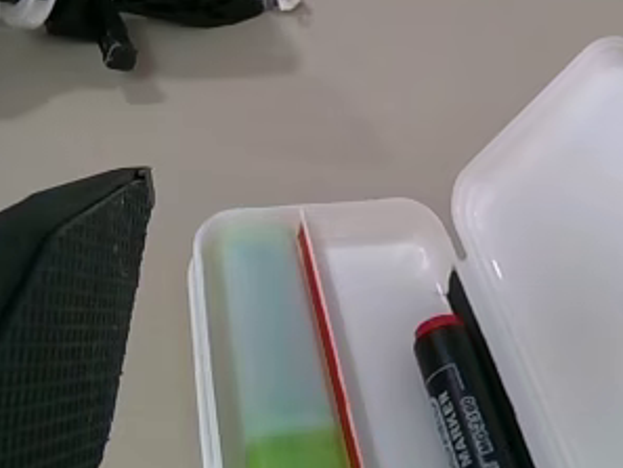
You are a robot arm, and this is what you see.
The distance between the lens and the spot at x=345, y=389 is 247mm.
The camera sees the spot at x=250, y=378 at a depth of 257mm.
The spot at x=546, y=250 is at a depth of 249mm.
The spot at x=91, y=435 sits 83mm from the camera.
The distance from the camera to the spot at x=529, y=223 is 257mm.
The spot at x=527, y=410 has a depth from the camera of 235mm.
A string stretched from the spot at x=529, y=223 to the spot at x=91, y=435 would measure 197mm.
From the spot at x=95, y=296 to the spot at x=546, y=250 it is 189mm.
